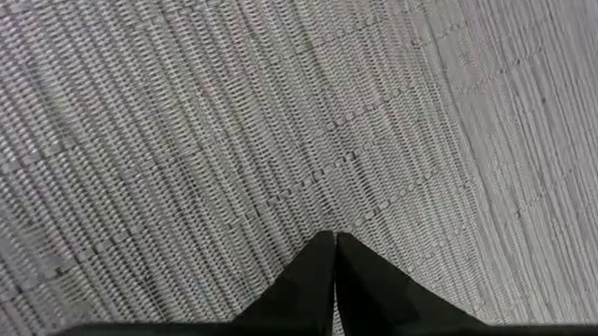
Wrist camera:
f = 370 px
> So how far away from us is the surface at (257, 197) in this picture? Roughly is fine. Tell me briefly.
It's roughly 11 centimetres from the lens.
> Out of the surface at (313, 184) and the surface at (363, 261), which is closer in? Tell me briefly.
It's the surface at (363, 261).
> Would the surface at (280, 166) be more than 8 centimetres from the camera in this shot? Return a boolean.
true
